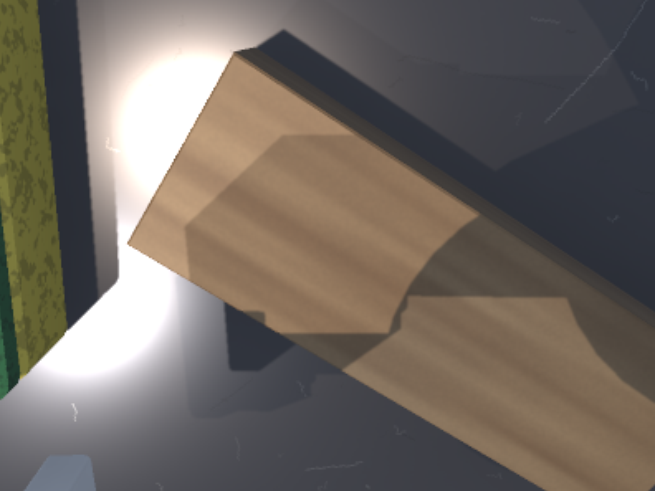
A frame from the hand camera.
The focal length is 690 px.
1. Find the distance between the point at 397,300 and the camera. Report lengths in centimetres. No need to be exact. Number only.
11
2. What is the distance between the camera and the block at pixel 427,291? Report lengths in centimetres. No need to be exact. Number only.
11
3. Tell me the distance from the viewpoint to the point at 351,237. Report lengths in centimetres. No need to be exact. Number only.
11
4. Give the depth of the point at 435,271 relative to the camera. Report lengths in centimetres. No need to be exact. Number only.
11
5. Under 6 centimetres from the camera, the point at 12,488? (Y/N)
N
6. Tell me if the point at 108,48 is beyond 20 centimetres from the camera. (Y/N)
N
